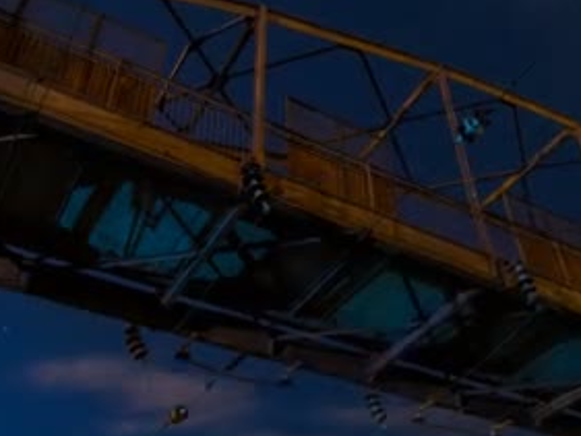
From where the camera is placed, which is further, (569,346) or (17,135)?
(569,346)

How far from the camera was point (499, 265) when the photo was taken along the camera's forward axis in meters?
10.2

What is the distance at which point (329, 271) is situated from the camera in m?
9.58

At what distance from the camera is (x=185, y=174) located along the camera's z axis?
7.85 metres

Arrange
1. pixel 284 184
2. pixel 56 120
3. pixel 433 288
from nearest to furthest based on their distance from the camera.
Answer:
pixel 56 120, pixel 284 184, pixel 433 288

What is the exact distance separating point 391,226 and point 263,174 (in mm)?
2291

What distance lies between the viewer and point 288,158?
32.0 feet

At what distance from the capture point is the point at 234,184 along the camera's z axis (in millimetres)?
8118

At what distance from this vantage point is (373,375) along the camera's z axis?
11.1m

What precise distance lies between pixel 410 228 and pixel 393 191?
4.37ft

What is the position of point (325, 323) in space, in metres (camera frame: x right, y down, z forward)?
(0.58, 1.74, 10.59)

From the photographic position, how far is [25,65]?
8095 millimetres

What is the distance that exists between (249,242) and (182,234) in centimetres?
97

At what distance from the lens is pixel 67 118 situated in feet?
23.6

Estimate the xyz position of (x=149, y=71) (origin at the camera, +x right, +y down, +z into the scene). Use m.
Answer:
(-2.06, -2.15, 9.09)

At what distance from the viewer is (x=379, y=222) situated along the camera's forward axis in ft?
30.5

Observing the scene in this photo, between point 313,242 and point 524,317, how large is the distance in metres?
4.15

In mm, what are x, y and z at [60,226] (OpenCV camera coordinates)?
(-3226, 108, 8846)

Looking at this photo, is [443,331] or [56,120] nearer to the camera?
[56,120]

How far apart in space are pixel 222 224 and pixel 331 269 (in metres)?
2.18

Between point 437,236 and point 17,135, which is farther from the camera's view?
point 437,236

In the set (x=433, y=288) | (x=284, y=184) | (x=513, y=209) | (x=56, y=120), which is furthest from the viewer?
(x=513, y=209)

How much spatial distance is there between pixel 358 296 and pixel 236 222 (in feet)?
9.46
